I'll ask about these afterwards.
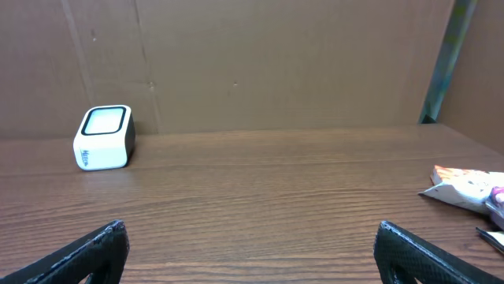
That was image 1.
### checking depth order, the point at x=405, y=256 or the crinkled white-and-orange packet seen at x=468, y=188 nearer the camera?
The point at x=405, y=256.

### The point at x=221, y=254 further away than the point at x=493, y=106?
No.

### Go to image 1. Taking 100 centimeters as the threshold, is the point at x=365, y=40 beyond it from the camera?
No.

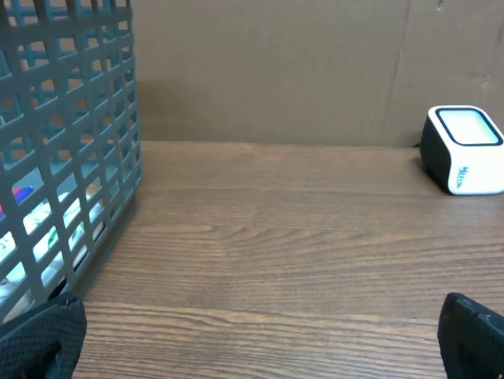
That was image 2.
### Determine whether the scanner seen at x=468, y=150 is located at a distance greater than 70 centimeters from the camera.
No.

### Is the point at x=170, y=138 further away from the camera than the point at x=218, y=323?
Yes.

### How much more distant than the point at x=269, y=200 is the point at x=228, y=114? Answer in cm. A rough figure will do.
The point at x=228, y=114 sits 16 centimeters further back.

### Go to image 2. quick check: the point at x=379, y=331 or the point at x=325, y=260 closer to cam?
The point at x=379, y=331 is nearer.

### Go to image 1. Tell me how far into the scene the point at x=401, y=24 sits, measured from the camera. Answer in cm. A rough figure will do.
It's about 56 centimeters away.

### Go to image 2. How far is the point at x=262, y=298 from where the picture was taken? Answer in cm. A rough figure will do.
About 31 centimeters from the camera.

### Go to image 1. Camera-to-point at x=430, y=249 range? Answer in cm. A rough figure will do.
It's about 7 centimeters away.

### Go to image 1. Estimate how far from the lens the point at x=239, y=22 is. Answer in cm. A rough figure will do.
Approximately 54 centimeters.

